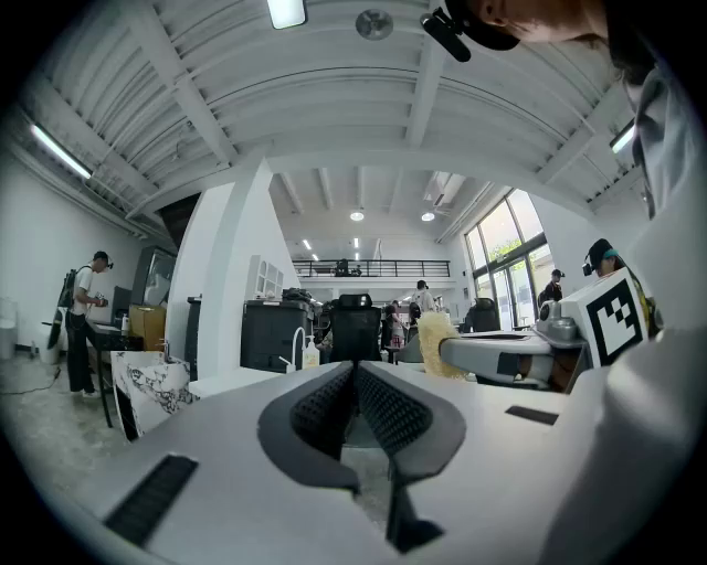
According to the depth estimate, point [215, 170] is 1.30 m from the camera.
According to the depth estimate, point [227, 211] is 1.11 m from the camera.
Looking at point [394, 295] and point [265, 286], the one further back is point [394, 295].
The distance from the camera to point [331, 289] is 6.54 m.
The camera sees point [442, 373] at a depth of 0.15 m.
